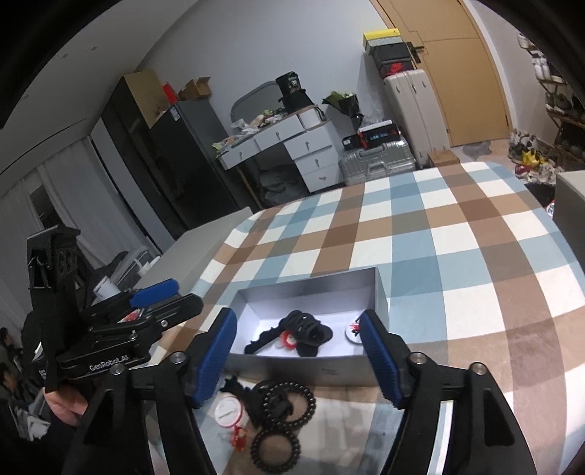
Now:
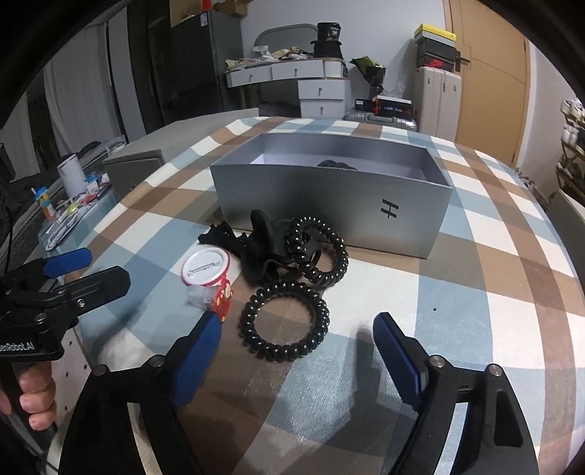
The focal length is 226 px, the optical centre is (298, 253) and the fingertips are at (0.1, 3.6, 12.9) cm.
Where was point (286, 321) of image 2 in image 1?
[279, 449]
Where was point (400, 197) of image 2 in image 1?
[335, 365]
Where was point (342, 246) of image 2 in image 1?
[309, 394]
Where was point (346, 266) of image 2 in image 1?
[314, 409]
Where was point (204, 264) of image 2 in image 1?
[227, 411]
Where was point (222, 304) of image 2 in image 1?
[239, 442]
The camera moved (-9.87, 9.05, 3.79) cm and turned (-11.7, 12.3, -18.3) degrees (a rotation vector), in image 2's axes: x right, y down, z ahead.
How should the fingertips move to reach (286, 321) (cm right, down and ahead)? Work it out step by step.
Match in image 1: (279, 449)
Lens distortion: too large to triangulate
Depth: about 13.4 cm
Right of the camera: about -0.7 cm
Down from the camera: about 4.2 cm
Offset = (right, down, depth) - fingertips = (-0.7, 4.2, 13.4) - (0.1, 3.6, 12.9) = (-0.8, 0.6, 0.5) cm
If I closed now, would that point be between the fingertips? yes
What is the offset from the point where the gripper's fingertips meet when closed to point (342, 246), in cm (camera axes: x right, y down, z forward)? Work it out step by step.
Match in image 1: (309, 394)
Lens distortion: large, but it has little effect on this depth
With the camera's turn undone = (309, 394) rotated by (11.7, -12.3, 18.3) degrees = (227, 329)
Shift in x = 227 - 342 = -115 px
Pixels from centre = 227 - 298 = -71 px
Depth = (focal length * move right - pixels from centre * move ahead) / shift = (226 * (-9.87) - (-71) * 3.79) / (-115) = (-2230.62 - (-269.09)) / (-115) = -1961.53 / (-115) = 17.1 cm
Right of the camera = (x - centre x) * depth / focal length = (342 - 298) * 17.1 / 226 = 3.3 cm
Down from the camera = (y - centre y) * depth / focal length = (246 - 253) * 17.1 / 226 = -0.5 cm
Offset = (right, down, depth) - fingertips = (3.3, -0.5, 17.1) - (0.1, 3.6, 12.9) = (3.2, -4.1, 4.2) cm
If I closed now, would that point be between the fingertips? no
